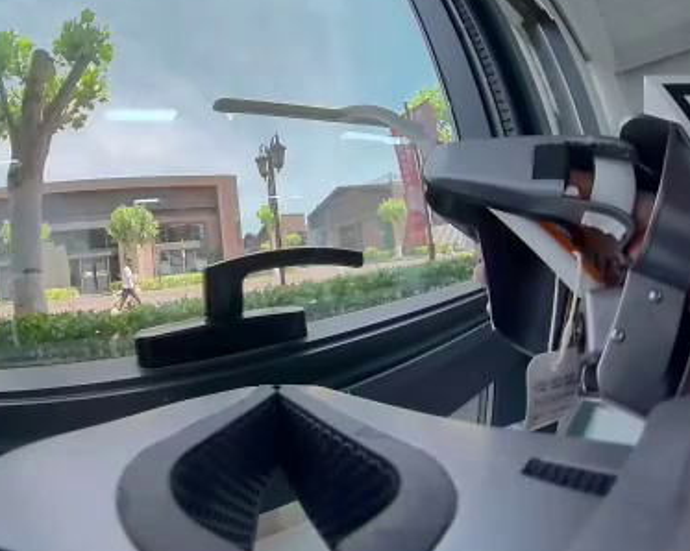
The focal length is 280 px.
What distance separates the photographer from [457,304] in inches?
11.06

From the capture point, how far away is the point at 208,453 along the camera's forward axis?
0.215 ft

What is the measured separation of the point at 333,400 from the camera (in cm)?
9.7

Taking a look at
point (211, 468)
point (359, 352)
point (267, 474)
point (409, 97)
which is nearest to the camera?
point (211, 468)

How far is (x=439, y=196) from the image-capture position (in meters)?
0.174

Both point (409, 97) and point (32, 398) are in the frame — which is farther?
point (409, 97)

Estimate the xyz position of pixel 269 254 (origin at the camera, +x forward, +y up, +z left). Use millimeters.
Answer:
(186, 14, 51)

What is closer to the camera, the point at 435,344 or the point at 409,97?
the point at 435,344

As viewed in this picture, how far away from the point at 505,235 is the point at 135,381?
0.230 m

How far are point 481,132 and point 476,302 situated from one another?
253 mm

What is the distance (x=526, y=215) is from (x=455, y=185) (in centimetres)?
3.8

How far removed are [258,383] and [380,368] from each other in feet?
0.278

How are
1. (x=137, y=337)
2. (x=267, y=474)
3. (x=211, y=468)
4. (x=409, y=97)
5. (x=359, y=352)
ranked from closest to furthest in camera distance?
(x=211, y=468), (x=267, y=474), (x=137, y=337), (x=359, y=352), (x=409, y=97)

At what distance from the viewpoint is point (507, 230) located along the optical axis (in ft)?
0.539

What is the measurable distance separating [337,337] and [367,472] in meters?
0.134

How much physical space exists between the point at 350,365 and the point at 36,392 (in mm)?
196

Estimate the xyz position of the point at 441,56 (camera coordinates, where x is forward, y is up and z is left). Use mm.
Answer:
(386, 348, -176)

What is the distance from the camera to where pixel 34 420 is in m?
0.080

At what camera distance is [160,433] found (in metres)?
0.065

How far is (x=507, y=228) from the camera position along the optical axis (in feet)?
0.538

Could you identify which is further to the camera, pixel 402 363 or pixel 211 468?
pixel 402 363

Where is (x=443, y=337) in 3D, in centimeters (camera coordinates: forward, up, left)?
(24.5, -5.3, -8.5)

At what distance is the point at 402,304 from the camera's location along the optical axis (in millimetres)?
288
